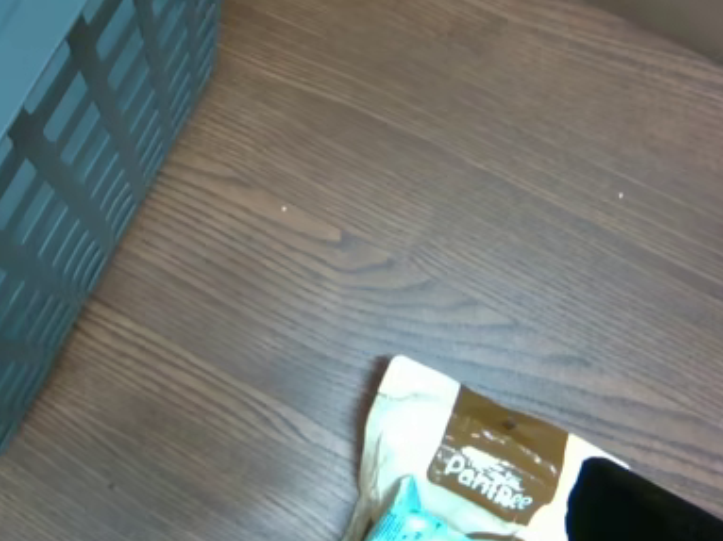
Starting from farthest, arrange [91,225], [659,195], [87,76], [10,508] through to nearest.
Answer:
[659,195] → [10,508] → [91,225] → [87,76]

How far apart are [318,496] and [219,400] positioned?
8.7 cm

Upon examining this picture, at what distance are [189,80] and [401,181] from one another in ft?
0.548

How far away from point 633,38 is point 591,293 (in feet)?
0.665

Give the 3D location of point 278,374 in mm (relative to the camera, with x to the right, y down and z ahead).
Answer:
(-55, 68, 401)

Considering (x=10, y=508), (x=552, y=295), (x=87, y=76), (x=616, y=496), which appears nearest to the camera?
(x=616, y=496)

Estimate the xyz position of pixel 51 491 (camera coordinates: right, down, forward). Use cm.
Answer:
(-19.5, 14.0, 36.1)

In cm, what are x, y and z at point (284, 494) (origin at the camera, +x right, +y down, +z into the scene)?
(-5.0, 14.2, 38.6)

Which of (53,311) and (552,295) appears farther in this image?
(552,295)

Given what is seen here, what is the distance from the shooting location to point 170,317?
396mm

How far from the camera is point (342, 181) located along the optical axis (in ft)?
1.428

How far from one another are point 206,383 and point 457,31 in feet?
1.043

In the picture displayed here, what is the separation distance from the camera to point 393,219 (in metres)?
0.436

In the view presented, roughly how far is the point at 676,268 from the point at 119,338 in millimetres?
386

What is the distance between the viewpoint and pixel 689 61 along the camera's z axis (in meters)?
0.499

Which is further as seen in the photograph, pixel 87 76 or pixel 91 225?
pixel 91 225

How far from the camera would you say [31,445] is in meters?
0.364

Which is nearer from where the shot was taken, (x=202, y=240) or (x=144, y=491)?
(x=144, y=491)

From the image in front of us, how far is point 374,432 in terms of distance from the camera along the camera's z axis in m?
0.374

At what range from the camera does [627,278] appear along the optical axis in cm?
45.4

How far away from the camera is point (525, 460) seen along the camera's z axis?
0.371 meters

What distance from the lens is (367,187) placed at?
0.438 metres

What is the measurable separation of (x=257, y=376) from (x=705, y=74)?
401mm
